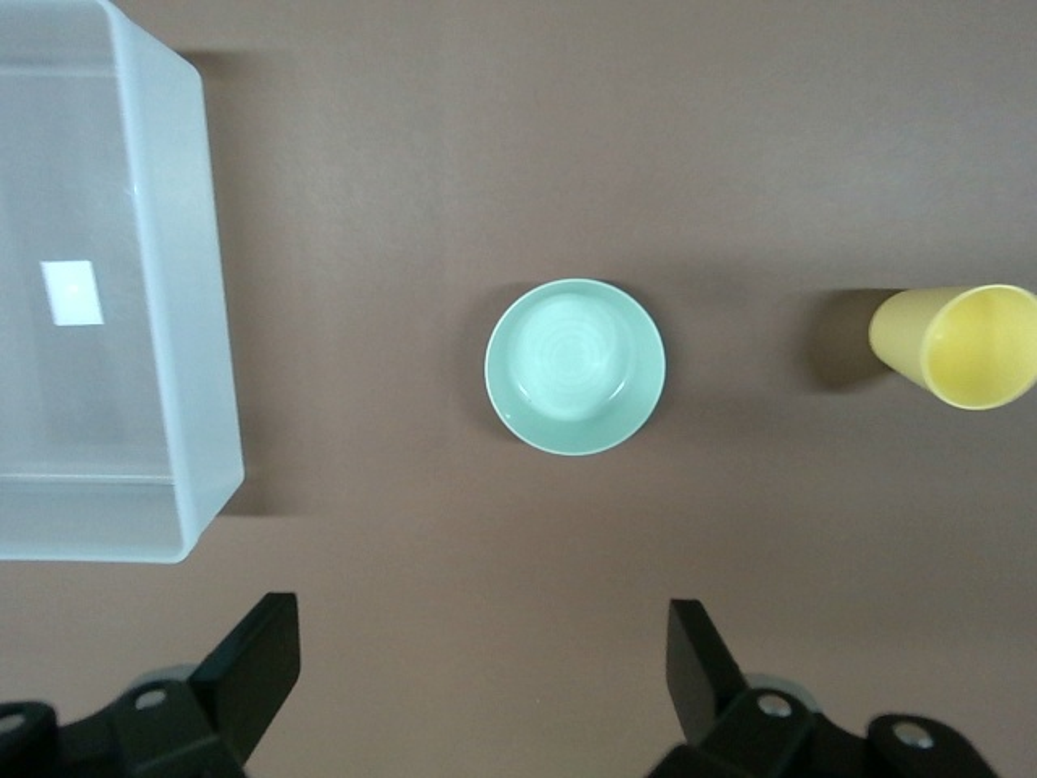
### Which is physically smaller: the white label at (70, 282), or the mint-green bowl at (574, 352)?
The white label

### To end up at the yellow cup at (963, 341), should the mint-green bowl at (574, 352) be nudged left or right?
Right

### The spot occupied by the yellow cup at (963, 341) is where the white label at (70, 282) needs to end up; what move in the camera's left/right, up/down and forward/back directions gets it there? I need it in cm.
Right 62.0 centimeters, down 4.5 centimeters, back 3.1 centimeters

